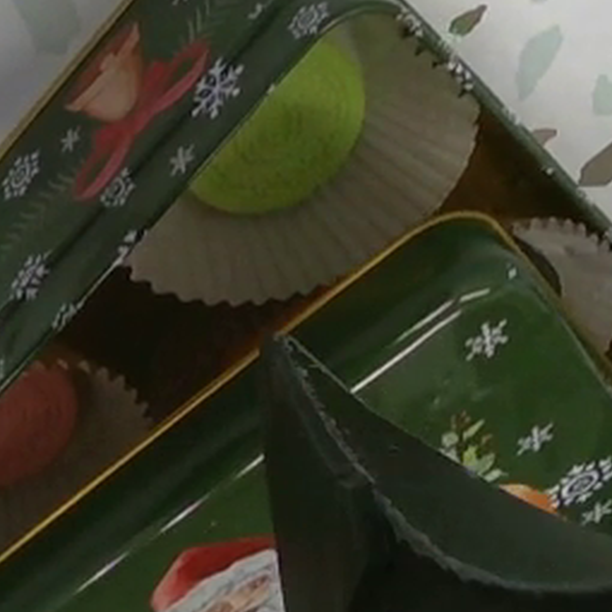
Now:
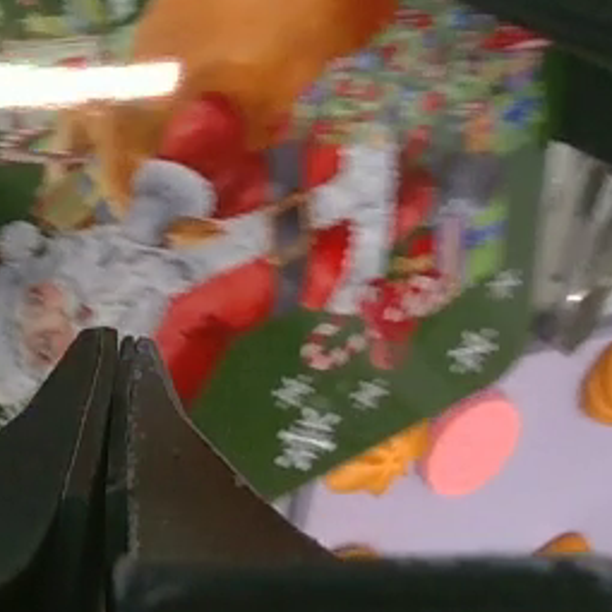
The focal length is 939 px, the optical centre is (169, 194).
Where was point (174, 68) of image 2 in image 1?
hidden
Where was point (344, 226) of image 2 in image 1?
out of view
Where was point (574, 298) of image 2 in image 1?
out of view
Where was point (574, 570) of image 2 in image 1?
on the gripper
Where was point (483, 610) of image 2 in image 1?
on the gripper
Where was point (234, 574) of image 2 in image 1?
on the gripper
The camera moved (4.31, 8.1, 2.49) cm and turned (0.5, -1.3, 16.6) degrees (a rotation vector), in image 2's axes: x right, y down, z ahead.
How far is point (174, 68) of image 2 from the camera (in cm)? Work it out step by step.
In image 1: hidden, so can't triangulate
Depth ≈ 15.9 cm
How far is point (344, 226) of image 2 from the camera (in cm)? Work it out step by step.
In image 1: out of view, so can't triangulate
Depth ≈ 19.6 cm
